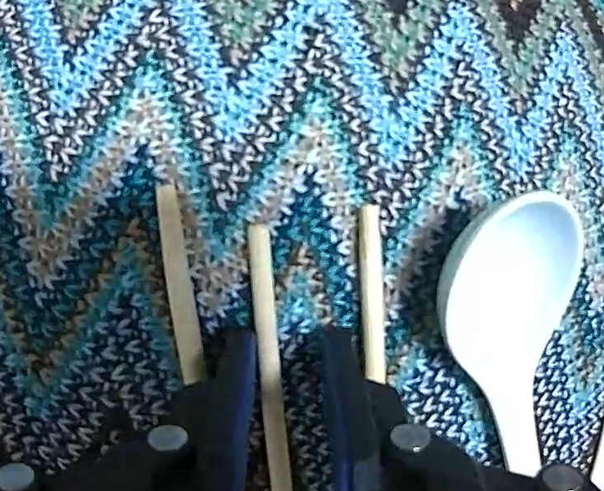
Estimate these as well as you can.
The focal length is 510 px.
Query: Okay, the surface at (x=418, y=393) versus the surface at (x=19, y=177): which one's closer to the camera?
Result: the surface at (x=19, y=177)
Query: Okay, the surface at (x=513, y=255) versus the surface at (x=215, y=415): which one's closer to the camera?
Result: the surface at (x=215, y=415)
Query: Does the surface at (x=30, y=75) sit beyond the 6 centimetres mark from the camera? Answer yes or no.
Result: yes
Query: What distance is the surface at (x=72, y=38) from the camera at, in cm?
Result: 11.2 centimetres
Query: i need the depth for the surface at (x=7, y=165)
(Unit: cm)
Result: 10.9 centimetres
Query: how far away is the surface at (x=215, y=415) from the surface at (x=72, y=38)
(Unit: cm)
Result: 9.7 centimetres
